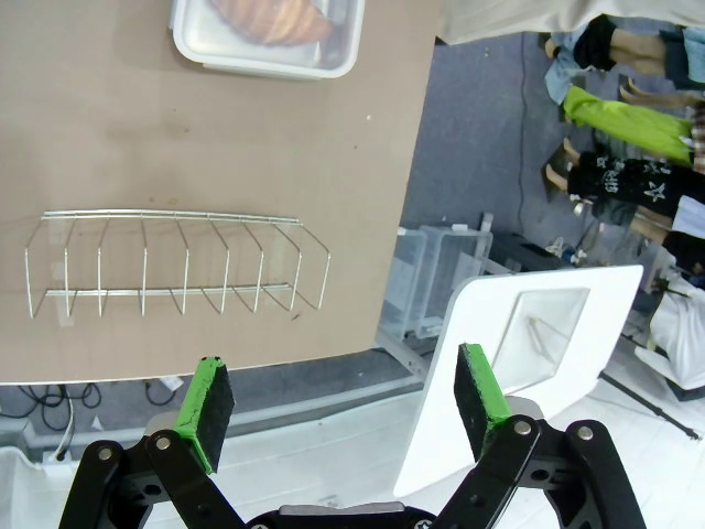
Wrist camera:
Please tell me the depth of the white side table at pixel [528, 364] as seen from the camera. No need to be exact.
approx. 1.0 meters
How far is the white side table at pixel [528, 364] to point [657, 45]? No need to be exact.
approx. 1.5 meters
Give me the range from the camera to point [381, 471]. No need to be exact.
approx. 1.6 meters
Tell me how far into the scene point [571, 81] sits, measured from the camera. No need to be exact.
approx. 1.9 meters
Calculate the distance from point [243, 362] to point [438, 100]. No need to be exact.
approx. 1.4 meters
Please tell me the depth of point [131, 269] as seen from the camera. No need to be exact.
approx. 0.4 meters
